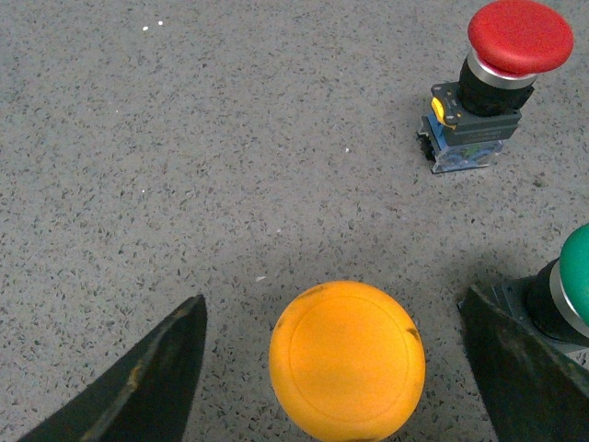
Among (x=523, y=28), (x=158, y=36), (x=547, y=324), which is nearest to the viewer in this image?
(x=547, y=324)

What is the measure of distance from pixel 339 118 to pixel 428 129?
5.2 cm

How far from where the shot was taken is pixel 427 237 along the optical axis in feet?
0.600

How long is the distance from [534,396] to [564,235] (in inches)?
5.68

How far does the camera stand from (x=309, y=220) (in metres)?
0.187

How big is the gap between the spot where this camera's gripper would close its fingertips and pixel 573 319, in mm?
72

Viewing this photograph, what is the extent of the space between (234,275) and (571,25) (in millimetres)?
289

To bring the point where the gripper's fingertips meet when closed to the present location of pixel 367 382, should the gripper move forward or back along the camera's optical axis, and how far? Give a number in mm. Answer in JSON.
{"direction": "back", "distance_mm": 19}

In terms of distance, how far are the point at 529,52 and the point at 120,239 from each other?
19.5 cm

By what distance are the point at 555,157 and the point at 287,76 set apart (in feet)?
0.539

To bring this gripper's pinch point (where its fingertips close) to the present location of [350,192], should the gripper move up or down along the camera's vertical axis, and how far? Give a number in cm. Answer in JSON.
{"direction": "up", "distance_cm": 3.9}

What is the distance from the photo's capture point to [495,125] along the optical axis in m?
0.171

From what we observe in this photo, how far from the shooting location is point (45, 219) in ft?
0.617

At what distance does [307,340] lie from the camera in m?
0.088

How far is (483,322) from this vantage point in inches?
3.43

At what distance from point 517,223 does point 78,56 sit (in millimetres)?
288

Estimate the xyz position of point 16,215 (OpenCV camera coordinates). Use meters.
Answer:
(-0.145, -0.006, 0.189)

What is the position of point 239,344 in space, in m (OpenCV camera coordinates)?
(-0.024, 0.052, 0.160)

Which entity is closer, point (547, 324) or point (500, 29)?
point (547, 324)

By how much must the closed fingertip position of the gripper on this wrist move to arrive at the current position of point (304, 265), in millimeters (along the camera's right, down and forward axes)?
(-4, -3, 75)

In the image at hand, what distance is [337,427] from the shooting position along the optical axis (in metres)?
0.079

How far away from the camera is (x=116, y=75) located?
0.772ft

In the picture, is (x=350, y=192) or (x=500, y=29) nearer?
(x=500, y=29)

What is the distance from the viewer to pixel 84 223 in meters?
0.187

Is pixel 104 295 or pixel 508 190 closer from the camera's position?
pixel 104 295

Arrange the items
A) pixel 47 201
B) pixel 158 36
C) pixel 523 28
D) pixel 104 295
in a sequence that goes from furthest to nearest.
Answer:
pixel 158 36 > pixel 47 201 > pixel 104 295 > pixel 523 28

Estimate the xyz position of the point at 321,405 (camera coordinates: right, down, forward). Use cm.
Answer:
(0.6, 4.0, 8.1)
